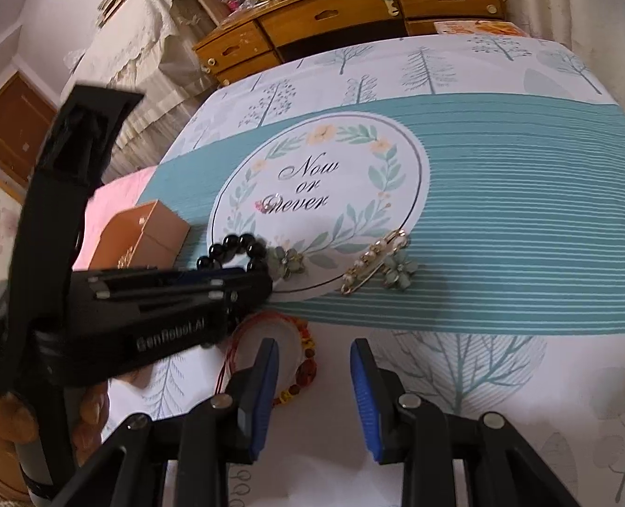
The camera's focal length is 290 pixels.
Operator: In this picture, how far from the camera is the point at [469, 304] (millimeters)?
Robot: Somewhere near 137 millimeters.
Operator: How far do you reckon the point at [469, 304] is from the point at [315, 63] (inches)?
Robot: About 16.1 inches.
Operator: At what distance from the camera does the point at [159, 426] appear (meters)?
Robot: It's roughly 0.062 meters from the lens.
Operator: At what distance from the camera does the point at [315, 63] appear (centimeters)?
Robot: Estimated at 37.4 centimeters.
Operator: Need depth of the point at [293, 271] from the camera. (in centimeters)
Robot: Maybe 19.5 centimeters.
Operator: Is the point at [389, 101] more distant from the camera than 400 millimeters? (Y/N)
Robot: N
